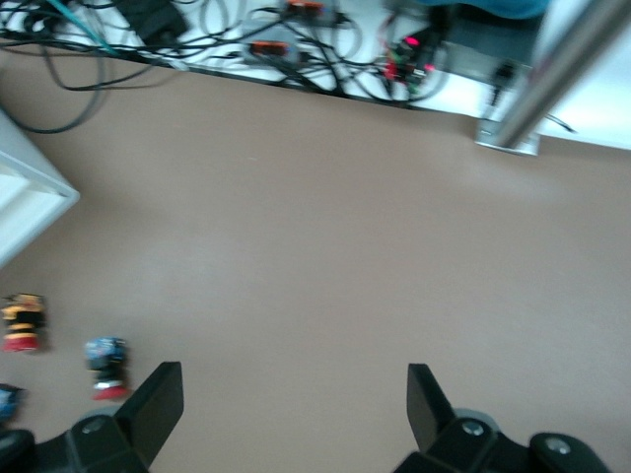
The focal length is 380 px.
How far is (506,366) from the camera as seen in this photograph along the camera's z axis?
48.2 cm

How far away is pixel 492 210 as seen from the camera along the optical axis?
1.738 feet

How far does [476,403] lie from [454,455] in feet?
1.456

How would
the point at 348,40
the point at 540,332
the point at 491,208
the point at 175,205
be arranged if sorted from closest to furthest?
the point at 540,332 → the point at 491,208 → the point at 175,205 → the point at 348,40

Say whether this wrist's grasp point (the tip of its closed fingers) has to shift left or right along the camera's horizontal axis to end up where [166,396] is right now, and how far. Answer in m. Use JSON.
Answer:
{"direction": "left", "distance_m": 0.044}

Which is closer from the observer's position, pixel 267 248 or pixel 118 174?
pixel 267 248

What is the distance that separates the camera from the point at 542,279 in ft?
1.653

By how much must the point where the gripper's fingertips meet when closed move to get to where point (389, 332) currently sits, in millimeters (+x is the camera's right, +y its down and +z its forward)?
(104, 59, 338)

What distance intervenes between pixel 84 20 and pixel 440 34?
23.64 inches

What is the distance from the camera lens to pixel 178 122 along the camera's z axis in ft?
1.968

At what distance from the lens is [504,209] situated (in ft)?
1.735

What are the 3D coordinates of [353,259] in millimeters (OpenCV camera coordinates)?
(48, 26, 528)

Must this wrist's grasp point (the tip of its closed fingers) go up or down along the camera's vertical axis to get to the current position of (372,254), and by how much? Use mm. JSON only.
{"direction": "up", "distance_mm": 43}

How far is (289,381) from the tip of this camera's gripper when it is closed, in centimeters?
35.6

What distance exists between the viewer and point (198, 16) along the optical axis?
25.33 inches

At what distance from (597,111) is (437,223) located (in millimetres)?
297

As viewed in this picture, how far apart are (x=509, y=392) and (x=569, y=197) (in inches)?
10.95

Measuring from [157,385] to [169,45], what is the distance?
0.655 metres

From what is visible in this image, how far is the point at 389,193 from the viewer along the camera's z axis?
0.546 m

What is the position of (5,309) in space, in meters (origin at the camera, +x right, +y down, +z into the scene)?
(-0.424, 0.094, 0.513)

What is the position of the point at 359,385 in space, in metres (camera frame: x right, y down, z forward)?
(0.052, 0.187, 0.490)

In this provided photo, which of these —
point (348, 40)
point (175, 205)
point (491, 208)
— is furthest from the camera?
point (348, 40)

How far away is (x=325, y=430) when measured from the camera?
480 mm

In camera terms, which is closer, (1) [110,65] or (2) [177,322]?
(2) [177,322]

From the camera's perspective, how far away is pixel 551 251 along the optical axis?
511 mm

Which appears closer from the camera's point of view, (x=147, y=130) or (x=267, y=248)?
(x=267, y=248)

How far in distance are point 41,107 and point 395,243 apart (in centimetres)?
61.6
